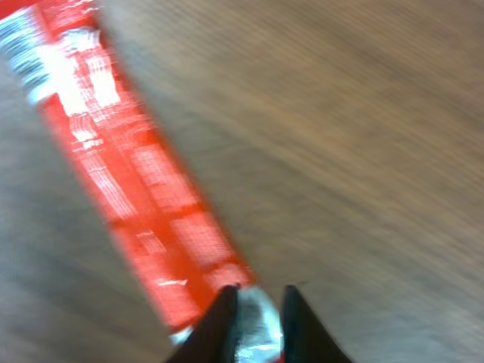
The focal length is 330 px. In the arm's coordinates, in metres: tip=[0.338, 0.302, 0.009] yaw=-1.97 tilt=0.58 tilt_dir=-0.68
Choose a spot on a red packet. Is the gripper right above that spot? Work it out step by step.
Red packet: at (44, 34)
Spot straight below the gripper: (251, 290)
Offset right in the image ≈ -0.070 m
Offset up in the image ≈ 0.083 m
Image right, in the arm's axes = (cos(yaw), sin(yaw)) = (cos(-1.97), sin(-1.97)) = (-0.389, -0.921)
Image up, in the arm's axes = (-sin(yaw), cos(yaw)) = (0.921, -0.389)
Move = offset right × image right + offset up × image up = -0.070 × (-0.389, -0.921) + 0.083 × (0.921, -0.389) = (0.104, 0.032) m
Target = tip + move = (0.338, 0.302) + (0.104, 0.032) = (0.442, 0.334) m
Length of the move = √(0.104² + 0.032²) = 0.109 m
Lined up (within 0.02 m)? 0.109 ≥ 0.02, so no
